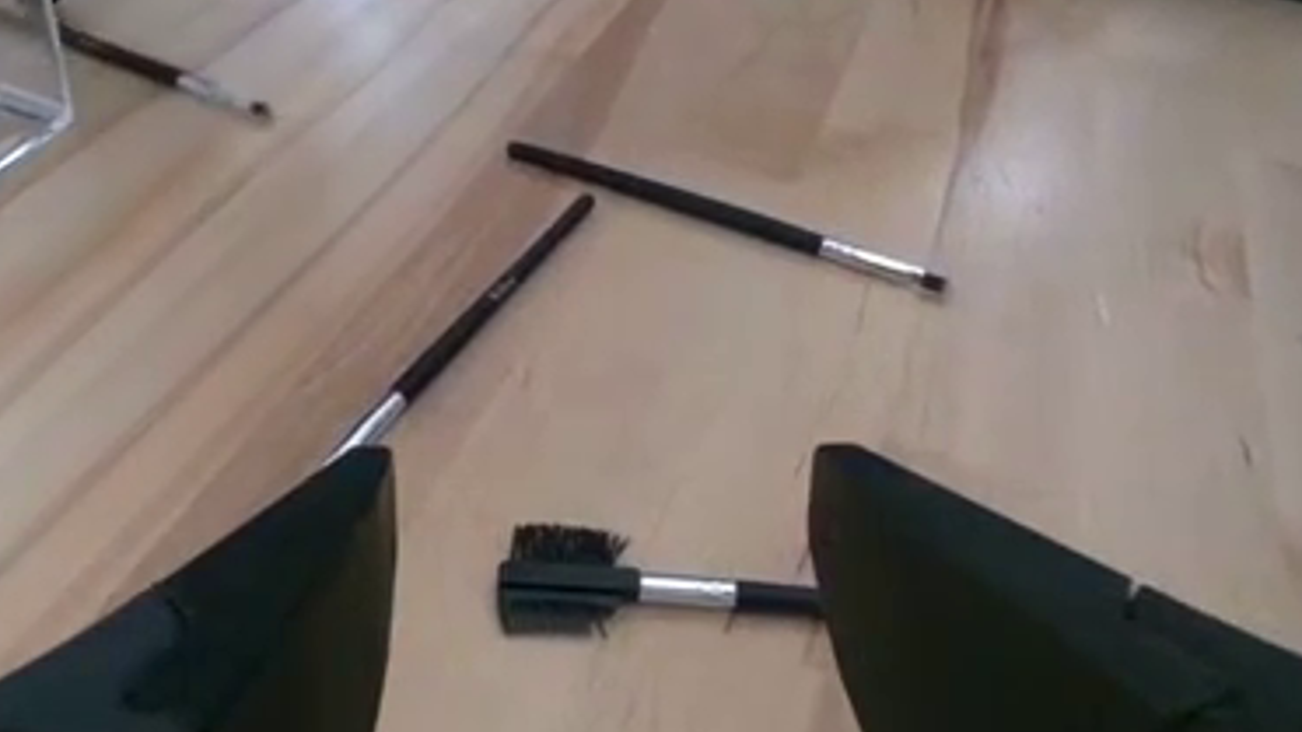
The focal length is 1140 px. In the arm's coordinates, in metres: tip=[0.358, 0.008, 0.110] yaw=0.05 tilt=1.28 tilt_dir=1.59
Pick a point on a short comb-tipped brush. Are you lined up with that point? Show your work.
Short comb-tipped brush: at (649, 586)
Spot straight below the gripper: below the image
Gap right in the image ≈ 0.030 m
Gap up in the image ≈ 0.083 m
Image right, in the arm's axes = (cos(yaw), sin(yaw)) = (cos(0.05), sin(0.05)) = (0.999, 0.050)
Image up, in the arm's axes = (-sin(yaw), cos(yaw)) = (-0.050, 0.999)
Move = gap right × image right + gap up × image up = 0.030 × (0.999, 0.050) + 0.083 × (-0.050, 0.999) = (0.026, 0.084) m
Target = tip + move = (0.358, 0.008) + (0.026, 0.084) = (0.384, 0.092) m
Distance to move = √(0.026² + 0.084²) = 0.088 m
Lined up (within 0.02 m)? 0.088 ≥ 0.02, so no
